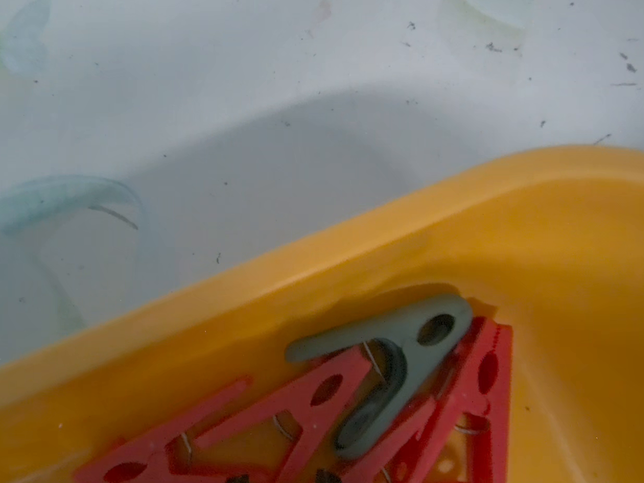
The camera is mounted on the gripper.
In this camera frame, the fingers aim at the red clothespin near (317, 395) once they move up.
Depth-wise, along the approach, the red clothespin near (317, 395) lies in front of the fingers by 1.6 centimeters.
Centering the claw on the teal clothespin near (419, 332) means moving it 4.0 centimeters to the right and 2.8 centimeters up.
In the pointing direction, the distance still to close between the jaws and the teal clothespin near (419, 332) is 2.3 centimeters.
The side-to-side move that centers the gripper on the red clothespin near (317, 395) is 1.1 centimeters to the right.
